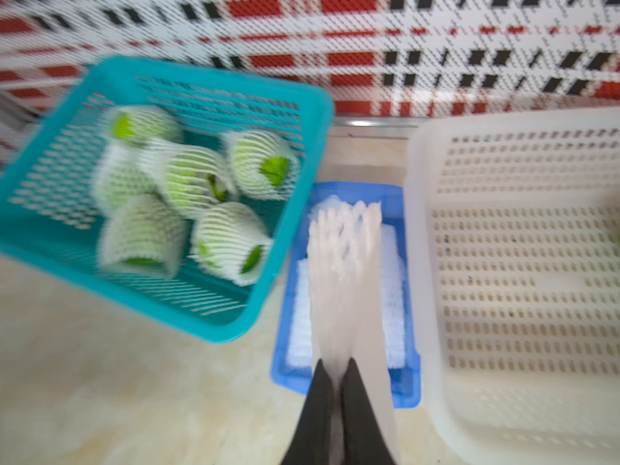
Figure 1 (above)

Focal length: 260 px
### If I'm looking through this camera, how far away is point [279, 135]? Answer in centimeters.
~36.0 cm.

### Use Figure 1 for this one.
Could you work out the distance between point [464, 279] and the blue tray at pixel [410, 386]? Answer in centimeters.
~13.5 cm.

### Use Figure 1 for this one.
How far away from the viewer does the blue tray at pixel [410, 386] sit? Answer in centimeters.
~22.0 cm.

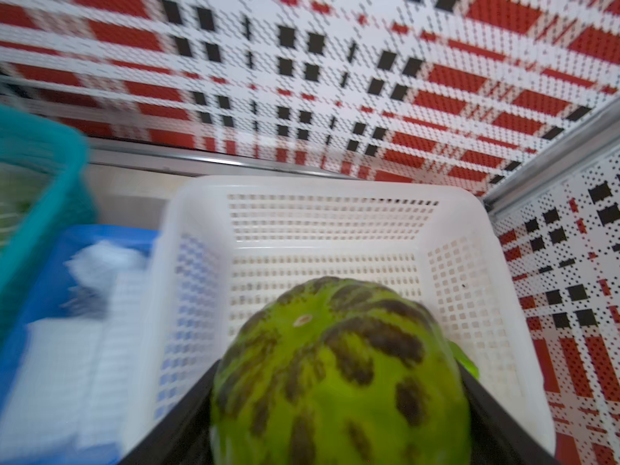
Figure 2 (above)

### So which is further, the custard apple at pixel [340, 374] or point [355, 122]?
Point [355, 122].

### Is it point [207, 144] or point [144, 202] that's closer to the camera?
Point [144, 202].

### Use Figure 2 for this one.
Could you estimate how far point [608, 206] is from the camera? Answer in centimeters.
~30.0 cm.

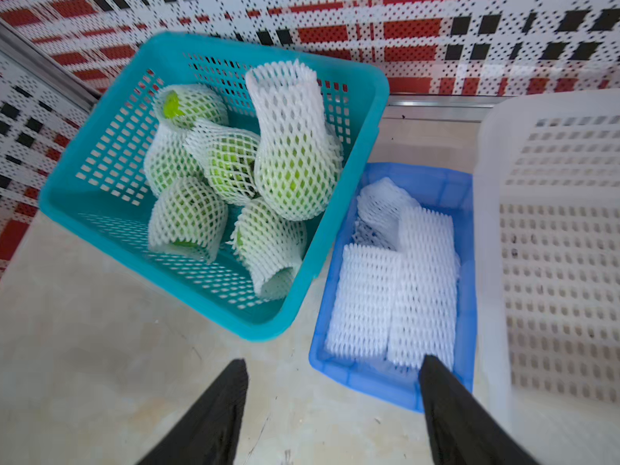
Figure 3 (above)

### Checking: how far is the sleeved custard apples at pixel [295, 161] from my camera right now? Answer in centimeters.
~21.3 cm.

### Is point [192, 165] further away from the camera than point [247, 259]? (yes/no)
Yes.

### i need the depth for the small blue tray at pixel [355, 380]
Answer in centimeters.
~22.0 cm.

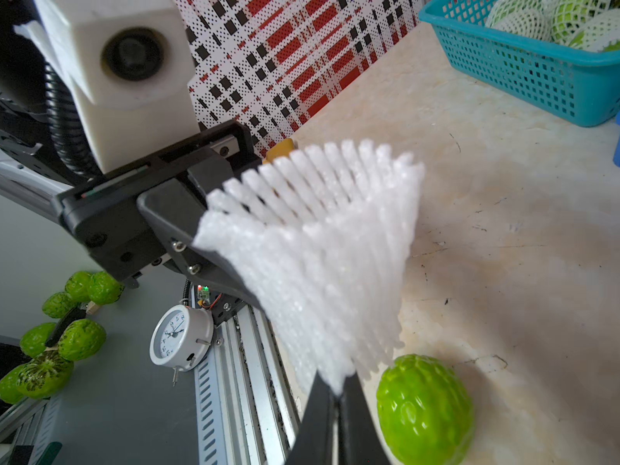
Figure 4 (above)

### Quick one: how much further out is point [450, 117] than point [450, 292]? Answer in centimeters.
~13.7 cm.

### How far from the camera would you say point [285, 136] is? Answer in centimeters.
~74.3 cm.

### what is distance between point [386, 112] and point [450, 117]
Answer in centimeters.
~13.7 cm.

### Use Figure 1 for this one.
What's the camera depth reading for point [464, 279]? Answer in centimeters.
~28.9 cm.

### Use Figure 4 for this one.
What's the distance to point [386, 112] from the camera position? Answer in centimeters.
~51.5 cm.

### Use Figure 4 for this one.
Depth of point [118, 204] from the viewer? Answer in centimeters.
~12.3 cm.

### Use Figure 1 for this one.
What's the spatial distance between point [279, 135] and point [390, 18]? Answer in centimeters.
~18.8 cm.

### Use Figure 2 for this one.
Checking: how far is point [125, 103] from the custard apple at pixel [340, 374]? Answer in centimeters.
~43.8 cm.

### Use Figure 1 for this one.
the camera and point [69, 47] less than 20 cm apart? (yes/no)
No.

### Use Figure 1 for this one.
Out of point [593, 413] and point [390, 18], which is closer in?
Point [593, 413].

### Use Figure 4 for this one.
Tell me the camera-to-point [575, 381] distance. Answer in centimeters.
~19.2 cm.

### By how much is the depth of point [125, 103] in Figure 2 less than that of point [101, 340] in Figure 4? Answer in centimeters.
22.0 cm.

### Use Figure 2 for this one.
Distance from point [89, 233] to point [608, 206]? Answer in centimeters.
~60.4 cm.

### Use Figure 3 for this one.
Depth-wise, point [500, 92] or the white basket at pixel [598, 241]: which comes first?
The white basket at pixel [598, 241].

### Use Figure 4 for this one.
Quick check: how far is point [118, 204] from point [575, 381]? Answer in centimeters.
~32.7 cm.

